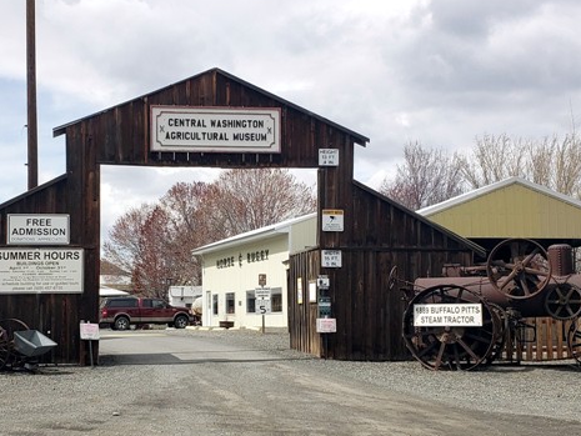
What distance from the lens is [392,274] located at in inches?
865

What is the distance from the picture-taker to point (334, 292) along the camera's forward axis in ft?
72.3

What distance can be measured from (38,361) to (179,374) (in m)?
3.37

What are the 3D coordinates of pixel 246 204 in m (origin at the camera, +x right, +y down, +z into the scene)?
(-3.29, -1.03, 69.32)

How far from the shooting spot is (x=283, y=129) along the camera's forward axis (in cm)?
2168

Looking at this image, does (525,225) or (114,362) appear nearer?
(114,362)

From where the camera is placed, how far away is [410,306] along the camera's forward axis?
20823mm

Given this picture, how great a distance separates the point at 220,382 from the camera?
53.8ft

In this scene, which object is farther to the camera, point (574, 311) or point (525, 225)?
point (525, 225)

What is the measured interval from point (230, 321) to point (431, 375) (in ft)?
93.6

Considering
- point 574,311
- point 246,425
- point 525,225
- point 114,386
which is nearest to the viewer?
point 246,425

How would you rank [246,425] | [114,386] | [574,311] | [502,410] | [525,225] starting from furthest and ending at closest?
[525,225] > [574,311] > [114,386] > [502,410] > [246,425]

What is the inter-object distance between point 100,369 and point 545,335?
1061cm

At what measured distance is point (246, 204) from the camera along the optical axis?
227 feet

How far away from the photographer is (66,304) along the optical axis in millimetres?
20039

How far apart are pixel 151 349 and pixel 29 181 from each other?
25.7ft

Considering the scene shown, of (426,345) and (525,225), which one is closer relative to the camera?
(426,345)

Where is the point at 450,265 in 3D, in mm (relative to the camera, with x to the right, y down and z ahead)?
(3655, 1095, 21570)

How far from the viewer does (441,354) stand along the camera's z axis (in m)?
20.0

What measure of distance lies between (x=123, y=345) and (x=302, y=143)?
1123 cm

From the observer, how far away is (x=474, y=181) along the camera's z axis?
55.7 meters

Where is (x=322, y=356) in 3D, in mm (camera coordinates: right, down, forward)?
(762, 3283, 21919)

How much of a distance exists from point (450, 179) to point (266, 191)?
45.4 feet
